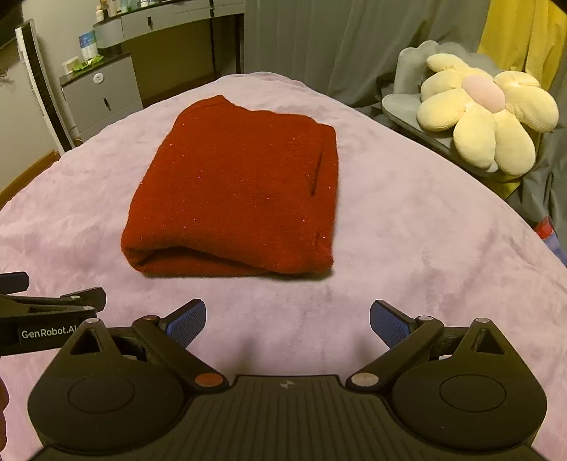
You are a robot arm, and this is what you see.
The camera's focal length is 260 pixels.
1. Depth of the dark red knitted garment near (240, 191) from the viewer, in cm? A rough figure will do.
approximately 26 cm
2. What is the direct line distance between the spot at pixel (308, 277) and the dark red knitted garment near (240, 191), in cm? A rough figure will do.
approximately 12 cm
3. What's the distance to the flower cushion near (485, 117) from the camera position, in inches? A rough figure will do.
approximately 22 in
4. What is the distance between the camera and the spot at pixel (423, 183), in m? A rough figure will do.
approximately 0.40 m
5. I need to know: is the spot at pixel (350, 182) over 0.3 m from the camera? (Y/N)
Y
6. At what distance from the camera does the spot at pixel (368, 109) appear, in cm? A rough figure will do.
approximately 113 cm
